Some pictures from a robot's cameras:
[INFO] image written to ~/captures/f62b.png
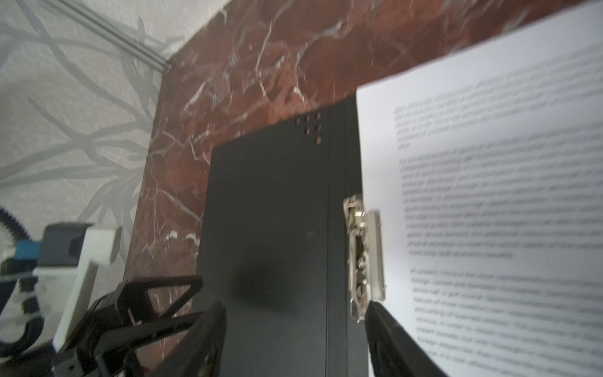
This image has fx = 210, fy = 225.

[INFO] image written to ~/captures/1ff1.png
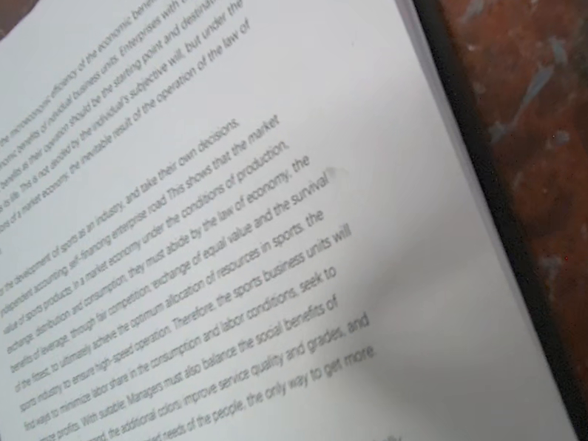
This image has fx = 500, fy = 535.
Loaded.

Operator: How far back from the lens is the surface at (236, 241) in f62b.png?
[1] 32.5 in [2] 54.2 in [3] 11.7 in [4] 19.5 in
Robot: [3] 11.7 in
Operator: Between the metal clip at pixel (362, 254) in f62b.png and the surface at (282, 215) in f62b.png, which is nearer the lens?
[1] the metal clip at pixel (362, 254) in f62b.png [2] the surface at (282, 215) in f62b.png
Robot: [1] the metal clip at pixel (362, 254) in f62b.png
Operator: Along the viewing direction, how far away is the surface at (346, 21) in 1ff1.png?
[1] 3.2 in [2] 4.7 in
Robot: [2] 4.7 in
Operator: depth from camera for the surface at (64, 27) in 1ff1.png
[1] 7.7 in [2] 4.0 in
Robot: [1] 7.7 in
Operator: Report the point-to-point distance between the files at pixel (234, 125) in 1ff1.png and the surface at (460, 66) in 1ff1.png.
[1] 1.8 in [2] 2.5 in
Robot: [2] 2.5 in
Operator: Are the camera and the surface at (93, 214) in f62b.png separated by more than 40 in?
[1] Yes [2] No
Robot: [2] No
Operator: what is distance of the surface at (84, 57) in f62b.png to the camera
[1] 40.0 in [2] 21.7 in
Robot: [2] 21.7 in
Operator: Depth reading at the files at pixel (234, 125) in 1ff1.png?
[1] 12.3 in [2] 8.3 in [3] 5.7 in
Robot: [3] 5.7 in
